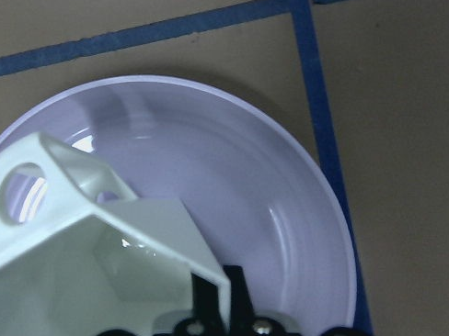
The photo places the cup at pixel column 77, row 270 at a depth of 19 centimetres.
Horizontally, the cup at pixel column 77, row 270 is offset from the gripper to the left.
